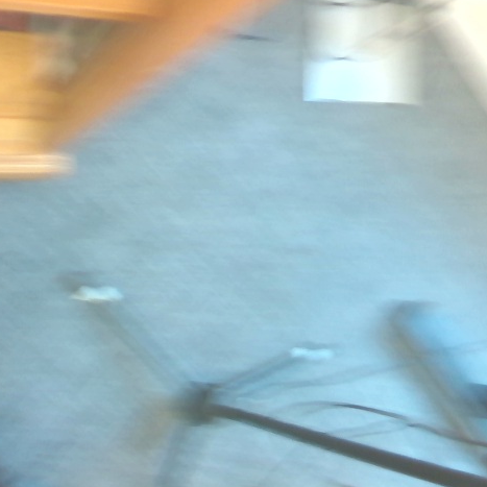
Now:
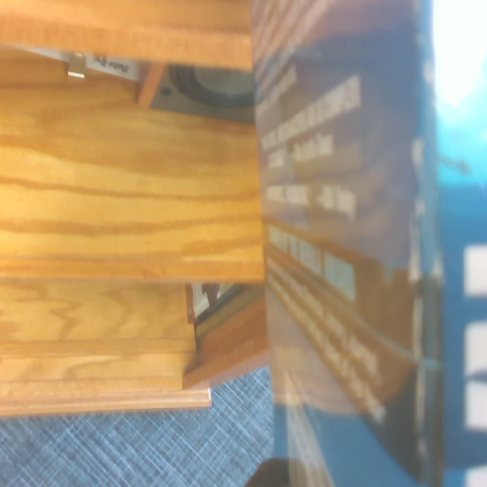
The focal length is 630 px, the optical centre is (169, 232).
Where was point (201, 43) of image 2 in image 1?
out of view
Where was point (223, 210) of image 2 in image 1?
out of view
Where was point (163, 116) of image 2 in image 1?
out of view
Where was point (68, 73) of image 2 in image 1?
out of view
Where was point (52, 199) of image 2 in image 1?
out of view
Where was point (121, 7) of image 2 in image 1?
out of view
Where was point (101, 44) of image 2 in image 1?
out of view
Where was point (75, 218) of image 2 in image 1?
out of view
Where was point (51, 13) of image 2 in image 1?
out of view
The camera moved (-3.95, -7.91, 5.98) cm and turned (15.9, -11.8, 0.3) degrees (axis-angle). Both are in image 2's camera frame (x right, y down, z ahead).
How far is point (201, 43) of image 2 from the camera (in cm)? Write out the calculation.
Same point in image 1: out of view, so can't triangulate
Depth ≈ 24.6 cm
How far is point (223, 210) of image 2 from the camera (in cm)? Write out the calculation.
Same point in image 1: out of view, so can't triangulate
Depth ≈ 61.1 cm
